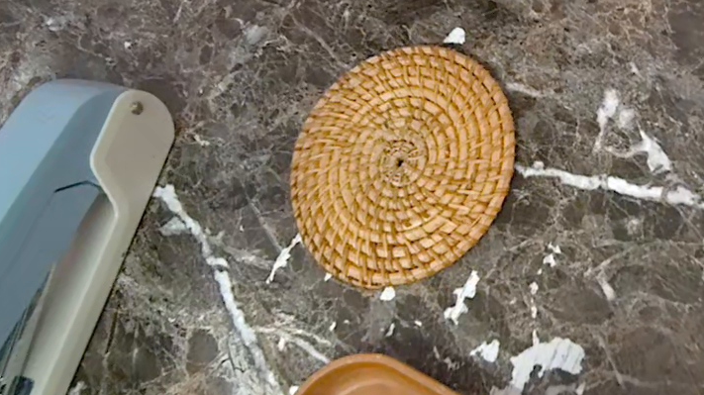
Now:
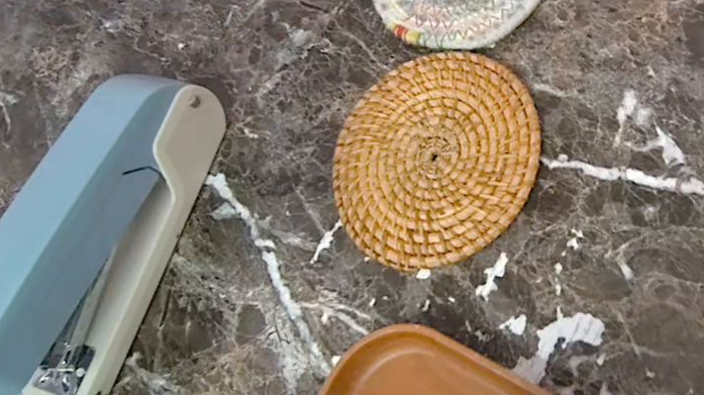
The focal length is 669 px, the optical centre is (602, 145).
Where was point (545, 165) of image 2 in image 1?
[519, 173]
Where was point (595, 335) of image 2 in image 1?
[574, 362]
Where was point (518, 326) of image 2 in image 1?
[490, 352]
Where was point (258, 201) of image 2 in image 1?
[210, 215]
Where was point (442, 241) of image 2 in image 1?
[407, 255]
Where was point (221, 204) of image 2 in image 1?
[170, 218]
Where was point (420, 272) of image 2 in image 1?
[384, 292]
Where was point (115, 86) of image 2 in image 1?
[48, 93]
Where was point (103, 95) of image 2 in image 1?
[34, 103]
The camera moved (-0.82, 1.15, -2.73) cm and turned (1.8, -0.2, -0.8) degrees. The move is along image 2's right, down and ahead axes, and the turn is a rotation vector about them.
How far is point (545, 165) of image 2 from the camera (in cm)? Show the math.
Same point in image 1: (519, 173)
Lens distortion: small
Corrected for the turn = (519, 173) rotated by (-1.8, 0.2, 0.8) degrees = (521, 193)
Parallax in y = 193 − 165 = 28 px
Pixels from centre = 193 − 145 = 48 px
Depth = (focal length × move down − pixels from centre × move ahead) / parallax = (669 × 1.15 − 48 × (-2.73)) / 28 = (769.35 − (-131.04)) / 28 = 900.39 / 28 = 32.2 cm
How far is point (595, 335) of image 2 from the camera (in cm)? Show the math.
Same point in image 1: (574, 362)
Lens distortion: small, but non-square pixels can throw off triangulation
Depth ≈ 28.3 cm
